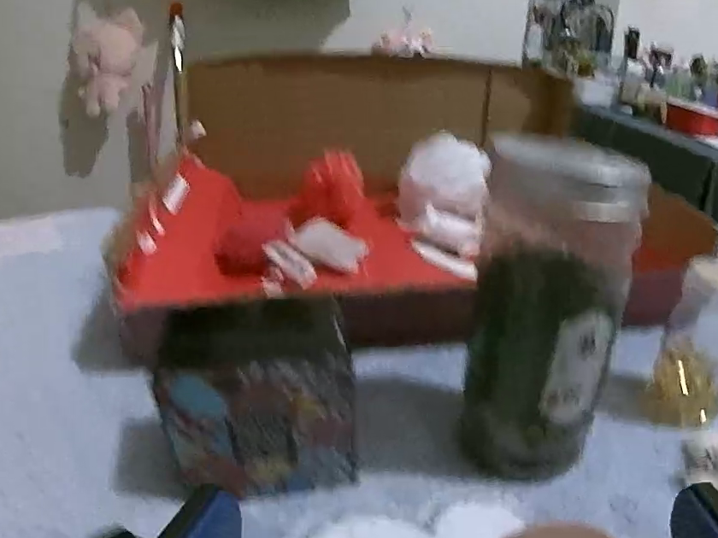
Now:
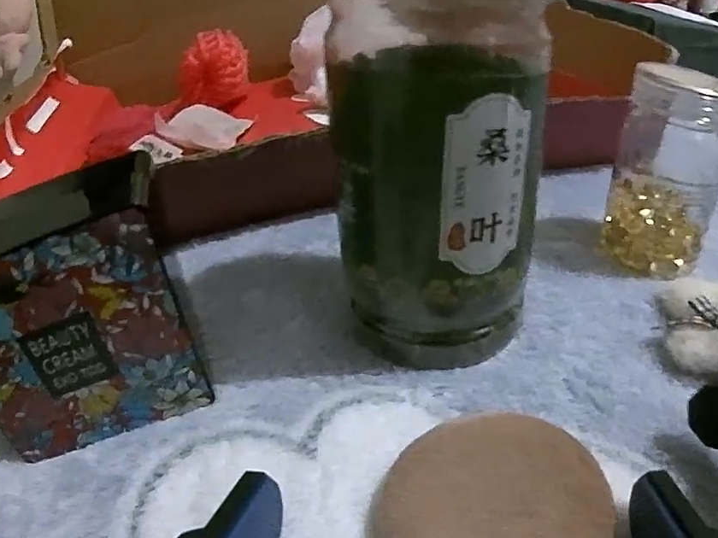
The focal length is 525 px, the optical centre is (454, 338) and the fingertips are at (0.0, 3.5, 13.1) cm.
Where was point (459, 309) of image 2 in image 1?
[543, 444]
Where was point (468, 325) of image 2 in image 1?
[548, 456]
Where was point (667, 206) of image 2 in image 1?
[698, 374]
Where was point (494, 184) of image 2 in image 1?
[583, 366]
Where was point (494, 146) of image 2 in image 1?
[587, 341]
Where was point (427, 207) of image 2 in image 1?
[535, 375]
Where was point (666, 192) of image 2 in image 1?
[699, 364]
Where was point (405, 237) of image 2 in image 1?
[517, 393]
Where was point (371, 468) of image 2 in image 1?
out of view
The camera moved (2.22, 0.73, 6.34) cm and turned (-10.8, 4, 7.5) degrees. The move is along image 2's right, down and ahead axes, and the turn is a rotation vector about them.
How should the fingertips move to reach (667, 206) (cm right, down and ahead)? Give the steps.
Match in image 1: (698, 374)
Lens distortion: too large to triangulate
Depth by eye ~ 17.7 cm
Right of the camera ~ 7.8 cm
Down from the camera ~ -4.8 cm
From the fingertips = (right, down, depth) - fingertips = (7.8, -4.8, 17.7) - (0.0, 3.5, 13.1) = (7.8, -8.3, 4.6) cm
Would closing now pinch that exact spot? no
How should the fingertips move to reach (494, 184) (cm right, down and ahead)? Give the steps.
Match in image 1: (583, 366)
Lens distortion: too large to triangulate
Depth by eye ~ 12.0 cm
Right of the camera = (x - centre x) * depth / focal length = (494 - 454) * 12.0 / 525 = 0.9 cm
Down from the camera = (y - centre y) * depth / focal length = (184 - 338) * 12.0 / 525 = -3.5 cm
From the fingertips = (right, down, depth) - fingertips = (0.9, -3.5, 12.0) - (0.0, 3.5, 13.1) = (0.9, -7.0, -1.1) cm
Would closing now pinch that exact spot? no
